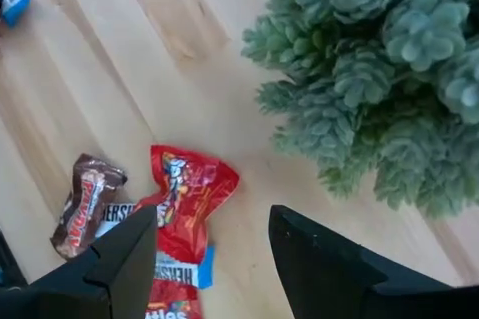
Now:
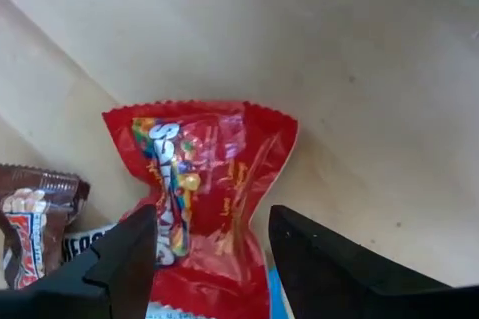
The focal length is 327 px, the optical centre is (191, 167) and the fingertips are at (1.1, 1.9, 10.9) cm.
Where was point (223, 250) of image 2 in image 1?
[188, 225]
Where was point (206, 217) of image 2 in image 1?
[185, 207]
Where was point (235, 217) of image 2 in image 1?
[198, 212]
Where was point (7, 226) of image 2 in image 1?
[78, 187]
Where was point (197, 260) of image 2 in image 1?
[174, 226]
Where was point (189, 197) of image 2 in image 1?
[180, 196]
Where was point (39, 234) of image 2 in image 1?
[97, 195]
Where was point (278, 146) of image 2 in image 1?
[228, 186]
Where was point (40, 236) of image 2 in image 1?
[97, 196]
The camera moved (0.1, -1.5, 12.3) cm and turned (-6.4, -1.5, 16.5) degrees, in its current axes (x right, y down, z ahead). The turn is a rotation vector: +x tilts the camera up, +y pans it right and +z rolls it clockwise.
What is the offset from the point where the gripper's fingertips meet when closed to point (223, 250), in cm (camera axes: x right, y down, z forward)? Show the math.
In image 1: (188, 225)
Lens distortion: small
With the camera's turn undone = (188, 225) rotated by (6.4, 1.5, -16.5) degrees = (208, 186)
Parallax in y = 186 - 250 = -64 px
Pixels from centre = 186 - 167 = 19 px
Depth = (focal length · move down - pixels from centre · move ahead) / parallax = (327 · (-1.5) - 19 · 12.3) / (-64) = (-490.5 - 233.7) / (-64) = -724.2 / (-64) = 11.3 cm
Right of the camera = (x - centre x) · depth / focal length = (223 - 191) · 11.3 / 327 = 1.1 cm
Down from the camera = (y - centre y) · depth / focal length = (250 - 167) · 11.3 / 327 = 2.9 cm
Offset = (right, down, depth) - fingertips = (1.1, 2.9, 11.3) - (1.1, 1.9, 10.9) = (0.0, 1.0, 0.4) cm
If I closed now, would that point be between the fingertips? maybe
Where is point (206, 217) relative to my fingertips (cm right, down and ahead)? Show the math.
In image 1: (185, 207)
Lens distortion: small
With the camera's turn undone = (185, 207) rotated by (6.4, 1.5, -16.5) degrees = (200, 170)
Parallax in y = 170 - 217 = -47 px
Pixels from centre = 170 - 167 = 3 px
Depth = (focal length · move down - pixels from centre · move ahead) / parallax = (327 · (-1.5) - 3 · 12.3) / (-47) = (-490.5 - 36.9) / (-47) = -527.4 / (-47) = 11.2 cm
Right of the camera = (x - centre x) · depth / focal length = (206 - 191) · 11.2 / 327 = 0.5 cm
Down from the camera = (y - centre y) · depth / focal length = (217 - 167) · 11.2 / 327 = 1.7 cm
Offset = (right, down, depth) - fingertips = (0.5, 1.7, 11.2) - (1.1, 1.9, 10.9) = (-0.6, -0.2, 0.3) cm
If I closed now, would that point be between the fingertips? yes
